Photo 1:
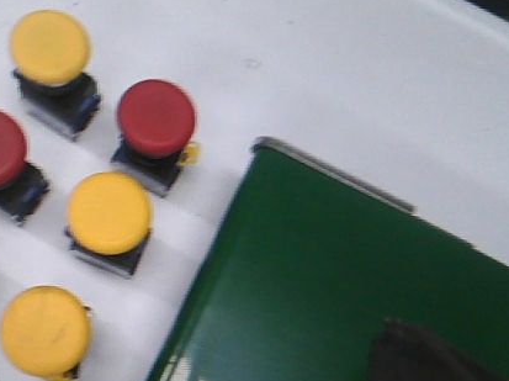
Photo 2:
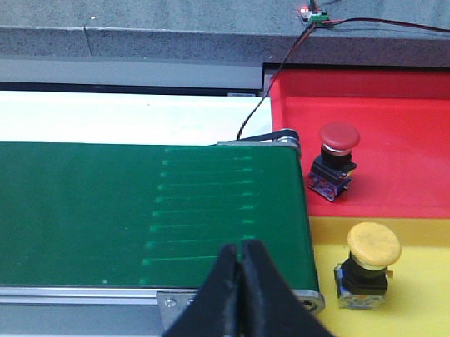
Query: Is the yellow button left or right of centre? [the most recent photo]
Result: right
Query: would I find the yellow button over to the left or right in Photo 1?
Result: left
